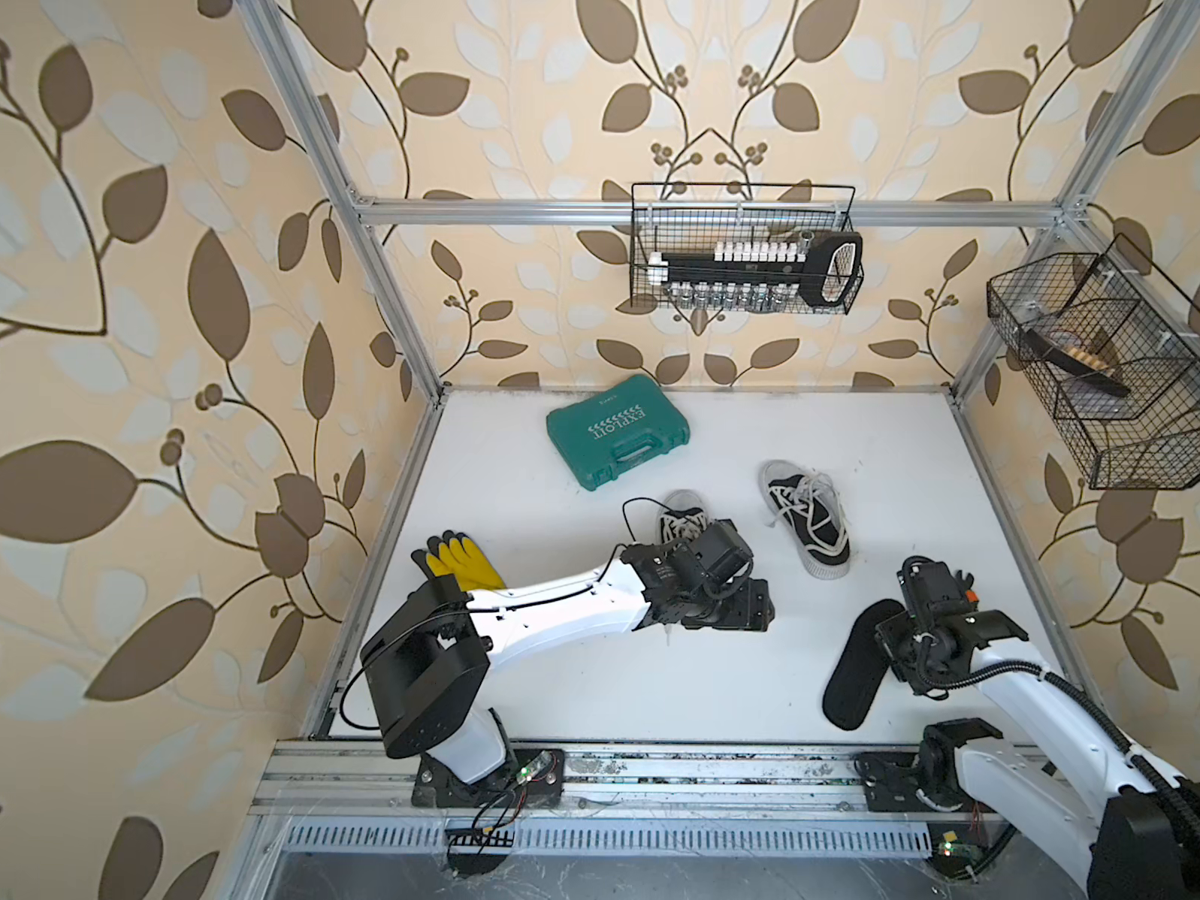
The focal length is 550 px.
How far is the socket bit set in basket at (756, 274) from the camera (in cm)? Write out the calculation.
Real span ≈ 10.6 cm
Endpoints: (756, 241), (756, 308)
Apparent span = 308 - 241 = 67 px
Distance = focal length × real span / apparent span = 550 × 10.6 / 67 = 87.0 cm
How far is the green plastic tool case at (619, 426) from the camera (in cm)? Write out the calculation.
Real span ≈ 24.9 cm
Endpoints: (566, 453), (672, 400)
Apparent span = √((672 - 566)² + (453 - 400)²) = 119 px
Distance = focal length × real span / apparent span = 550 × 24.9 / 119 = 115.1 cm
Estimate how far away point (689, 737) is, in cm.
79.2
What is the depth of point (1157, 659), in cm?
77.6
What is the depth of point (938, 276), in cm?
105.3
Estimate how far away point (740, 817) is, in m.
0.730
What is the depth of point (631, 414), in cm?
111.3
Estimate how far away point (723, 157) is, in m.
0.880
